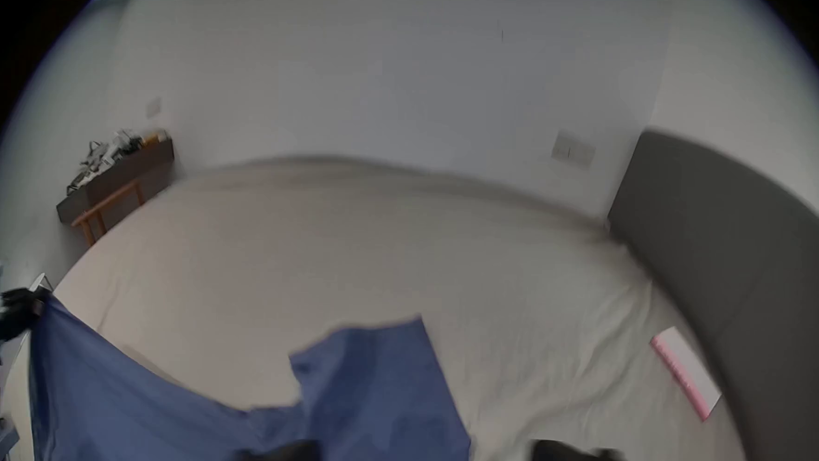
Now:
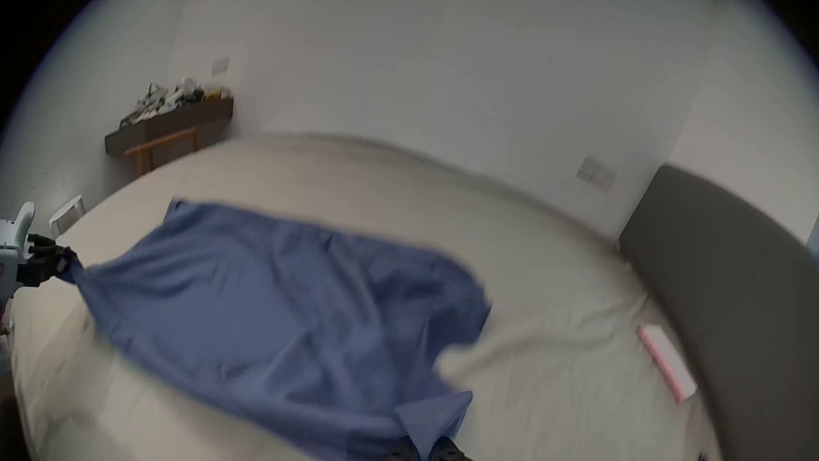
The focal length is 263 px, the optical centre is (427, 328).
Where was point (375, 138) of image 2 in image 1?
[320, 153]
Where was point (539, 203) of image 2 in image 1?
[514, 193]
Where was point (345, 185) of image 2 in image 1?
[281, 225]
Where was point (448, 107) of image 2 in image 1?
[394, 102]
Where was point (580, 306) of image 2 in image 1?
[586, 333]
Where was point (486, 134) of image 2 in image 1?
[442, 125]
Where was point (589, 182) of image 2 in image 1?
[566, 160]
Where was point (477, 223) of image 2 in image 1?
[445, 242]
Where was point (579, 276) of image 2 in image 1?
[578, 287]
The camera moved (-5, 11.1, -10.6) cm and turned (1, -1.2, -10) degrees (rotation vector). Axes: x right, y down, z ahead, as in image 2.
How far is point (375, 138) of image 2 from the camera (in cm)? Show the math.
Match in image 1: (320, 153)
Lens distortion: too large to triangulate
Depth by eye ≈ 101.6 cm
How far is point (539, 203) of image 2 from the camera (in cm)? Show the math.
Match in image 1: (514, 193)
Lens distortion: too large to triangulate
Depth by eye ≈ 102.2 cm
